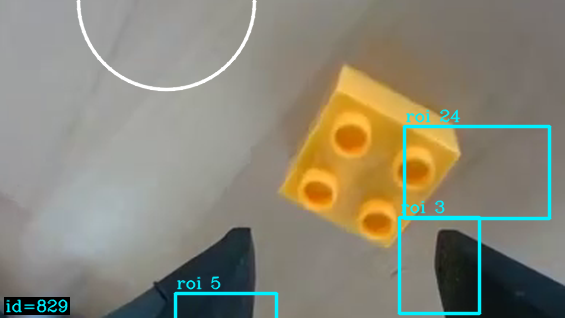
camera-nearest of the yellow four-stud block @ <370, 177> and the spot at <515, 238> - the yellow four-stud block @ <370, 177>
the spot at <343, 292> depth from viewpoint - 15.5 cm
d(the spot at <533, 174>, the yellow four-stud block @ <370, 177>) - 4.9 cm
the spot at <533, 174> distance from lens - 12.5 cm
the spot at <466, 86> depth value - 11.8 cm
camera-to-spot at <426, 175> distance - 10.7 cm
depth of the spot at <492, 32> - 11.1 cm
